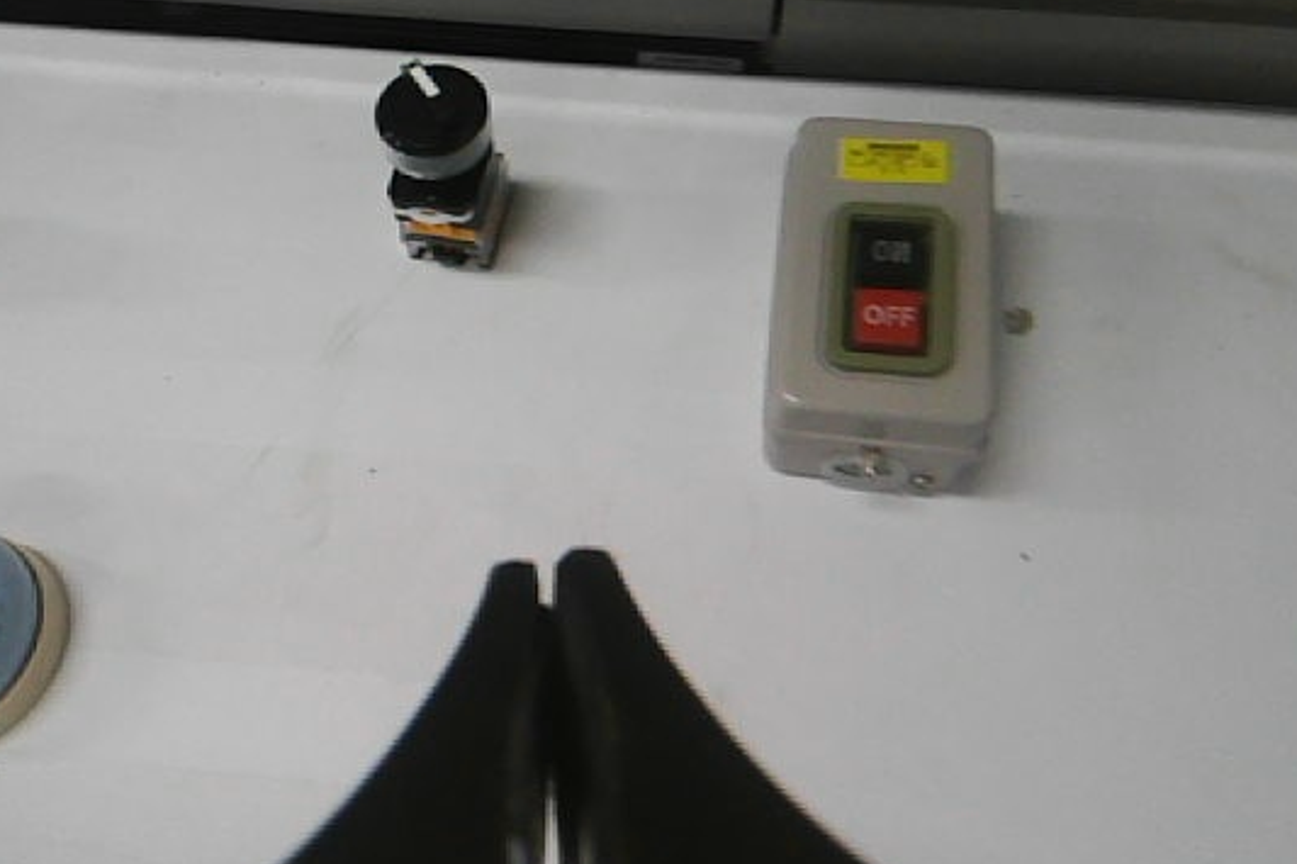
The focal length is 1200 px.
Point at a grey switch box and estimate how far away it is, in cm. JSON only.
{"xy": [879, 397], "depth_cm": 31.5}
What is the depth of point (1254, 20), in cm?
38.3
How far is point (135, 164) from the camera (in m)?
0.435
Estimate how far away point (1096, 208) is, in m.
0.396
